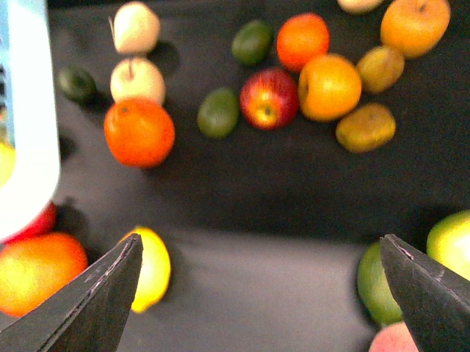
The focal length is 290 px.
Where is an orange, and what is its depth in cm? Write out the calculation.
Pixel: (304, 34)
Opposite edges: (278, 56), (325, 23)
Apparent size = √((325 − 278)² + (56 − 23)²) = 57 px
True size ≈ 8.4 cm
Depth = focal length × true size / apparent size = 290 × 8.4 / 57 = 42.7 cm
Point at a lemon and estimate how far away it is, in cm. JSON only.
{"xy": [156, 270], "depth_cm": 31.7}
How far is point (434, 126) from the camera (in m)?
0.388
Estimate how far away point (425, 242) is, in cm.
32.3
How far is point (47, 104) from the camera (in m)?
0.154
